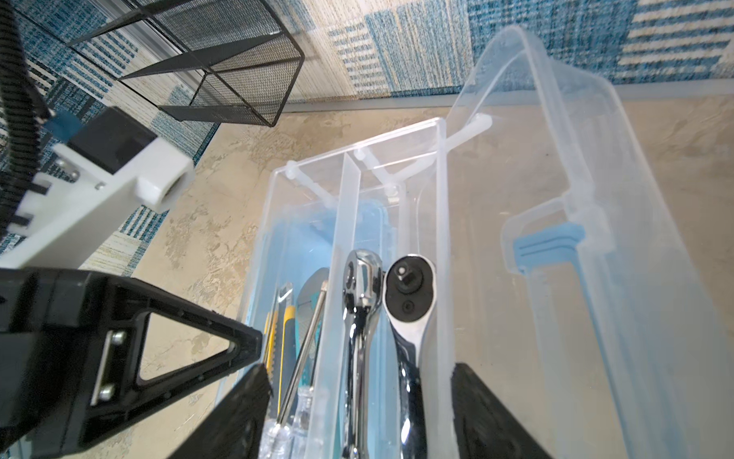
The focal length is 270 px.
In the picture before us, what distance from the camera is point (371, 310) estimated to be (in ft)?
0.45

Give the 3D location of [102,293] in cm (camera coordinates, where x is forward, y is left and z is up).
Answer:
(11.1, 11.1, -2.5)

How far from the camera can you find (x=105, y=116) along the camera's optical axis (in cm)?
13.4

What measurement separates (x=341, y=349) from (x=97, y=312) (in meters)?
0.11

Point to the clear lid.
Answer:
(584, 156)

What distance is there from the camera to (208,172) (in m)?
0.60

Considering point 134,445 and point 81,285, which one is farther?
point 134,445

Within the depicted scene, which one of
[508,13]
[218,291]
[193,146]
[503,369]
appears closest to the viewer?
[503,369]

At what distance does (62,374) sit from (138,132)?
4.26 inches

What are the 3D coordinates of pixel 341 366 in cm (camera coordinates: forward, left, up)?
(13.7, 1.3, -6.4)

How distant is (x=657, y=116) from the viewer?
0.830ft

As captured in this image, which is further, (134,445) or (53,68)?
(53,68)

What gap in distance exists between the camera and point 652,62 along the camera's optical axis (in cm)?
27.3

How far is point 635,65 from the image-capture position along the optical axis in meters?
0.28

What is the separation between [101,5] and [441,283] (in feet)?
2.61

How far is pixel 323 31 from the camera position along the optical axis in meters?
0.40

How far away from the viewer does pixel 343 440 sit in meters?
0.12

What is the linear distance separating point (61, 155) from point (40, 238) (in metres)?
0.04
